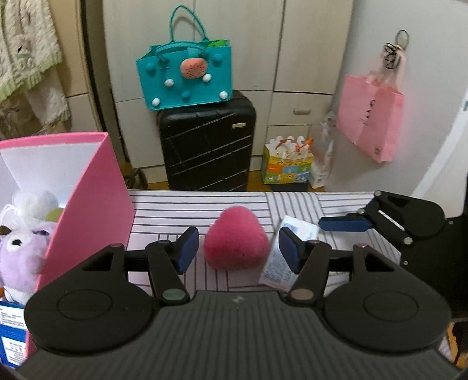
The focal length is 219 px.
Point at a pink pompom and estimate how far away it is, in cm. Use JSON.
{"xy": [236, 237], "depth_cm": 18.8}
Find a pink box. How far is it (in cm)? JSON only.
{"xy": [87, 201], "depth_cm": 13.0}
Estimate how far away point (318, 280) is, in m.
0.066
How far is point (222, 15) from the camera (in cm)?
64.1
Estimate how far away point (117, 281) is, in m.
0.060
